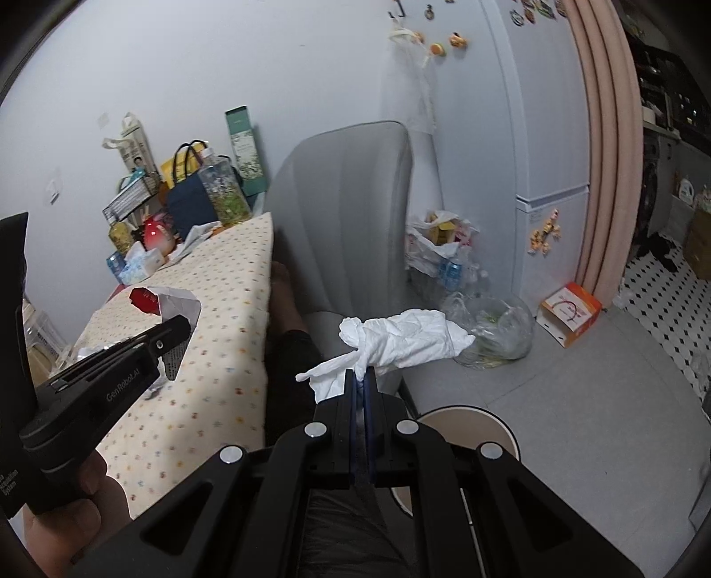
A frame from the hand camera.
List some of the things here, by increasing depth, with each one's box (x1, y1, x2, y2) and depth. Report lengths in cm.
- clear plastic bottle: [197, 147, 251, 226]; 57.1 cm
- gray chair: [265, 121, 412, 359]; 57.8 cm
- dark blue handbag: [167, 140, 219, 240]; 65.4 cm
- clear plastic bag: [441, 293, 534, 369]; 82.6 cm
- green box: [225, 106, 268, 197]; 86.6 cm
- orange and white box: [536, 282, 602, 347]; 88.0 cm
- clear plastic bottle: [444, 257, 464, 292]; 97.2 cm
- clear plastic bottle: [466, 262, 480, 293]; 104.0 cm
- clear plastic bottle: [476, 269, 491, 297]; 105.9 cm

